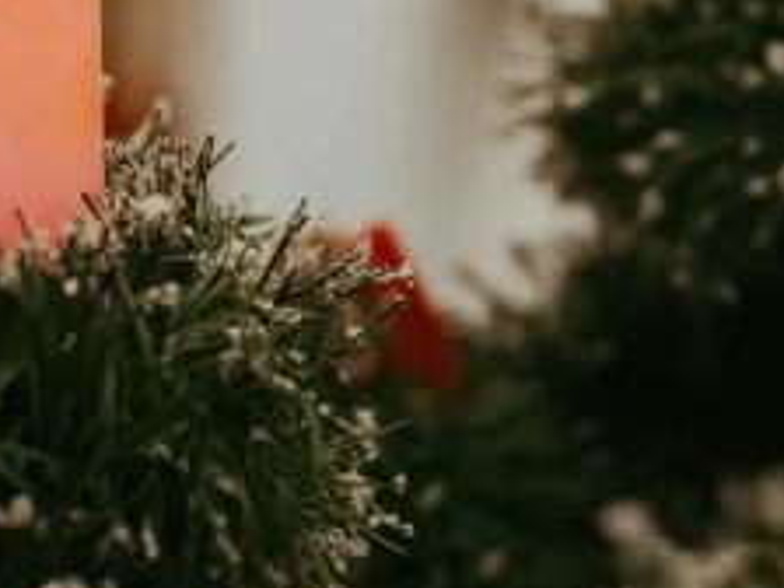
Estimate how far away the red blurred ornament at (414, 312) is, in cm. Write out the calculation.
Endpoints: (392, 228), (414, 383)
Actual span ≈ 2.6 cm
Span in pixels = √((414 - 392)² + (383 - 228)²) = 157 px
Focal length ≈ 6410 px
Depth = focal length × actual span / span in pixels = 6410 × 2.6 / 157 = 106.2 cm
